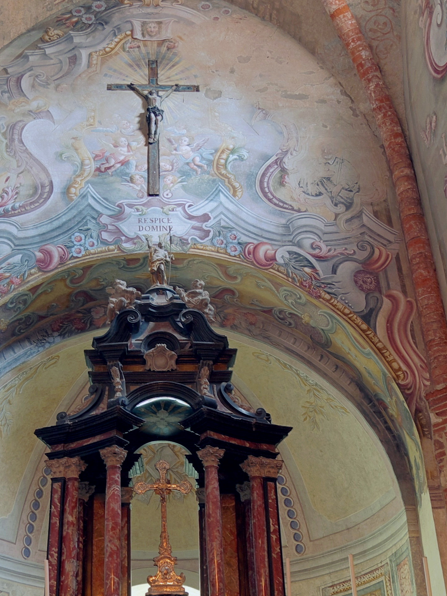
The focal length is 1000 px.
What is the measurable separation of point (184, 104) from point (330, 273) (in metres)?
2.67

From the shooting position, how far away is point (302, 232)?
10872mm

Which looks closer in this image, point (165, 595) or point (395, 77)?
point (165, 595)

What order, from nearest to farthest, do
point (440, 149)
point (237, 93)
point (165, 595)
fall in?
point (165, 595) → point (440, 149) → point (237, 93)

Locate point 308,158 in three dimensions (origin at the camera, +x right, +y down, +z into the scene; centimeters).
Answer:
(93, -153, 1122)

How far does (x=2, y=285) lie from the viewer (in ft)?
34.4

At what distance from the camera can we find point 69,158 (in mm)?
11142

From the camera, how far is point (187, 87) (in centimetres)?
1139

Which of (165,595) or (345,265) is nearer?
(165,595)

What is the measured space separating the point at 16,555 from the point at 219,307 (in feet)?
13.3

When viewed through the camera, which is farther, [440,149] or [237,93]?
[237,93]

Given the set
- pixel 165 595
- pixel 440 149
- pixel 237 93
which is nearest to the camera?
pixel 165 595

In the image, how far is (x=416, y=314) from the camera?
10.1 metres

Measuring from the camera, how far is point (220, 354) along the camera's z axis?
31.9 ft

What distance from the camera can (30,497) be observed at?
12.7m

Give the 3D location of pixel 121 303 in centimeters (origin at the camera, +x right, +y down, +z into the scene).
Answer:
(-105, 6, 1034)

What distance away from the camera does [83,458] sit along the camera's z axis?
29.9ft

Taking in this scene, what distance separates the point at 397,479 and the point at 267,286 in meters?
2.44

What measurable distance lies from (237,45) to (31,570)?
6845mm

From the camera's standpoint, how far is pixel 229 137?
11.4m

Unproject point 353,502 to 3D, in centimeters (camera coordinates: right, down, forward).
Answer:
(158, 250, 1229)

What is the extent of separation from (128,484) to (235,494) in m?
1.01

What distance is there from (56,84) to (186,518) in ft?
19.2
